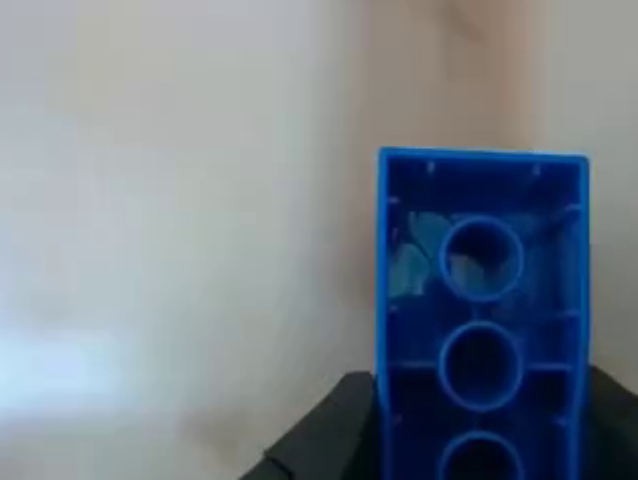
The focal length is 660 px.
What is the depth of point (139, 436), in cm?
11.3
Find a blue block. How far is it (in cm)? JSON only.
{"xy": [480, 277], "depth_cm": 10.7}
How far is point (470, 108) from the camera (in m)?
0.13
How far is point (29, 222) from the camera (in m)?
0.11
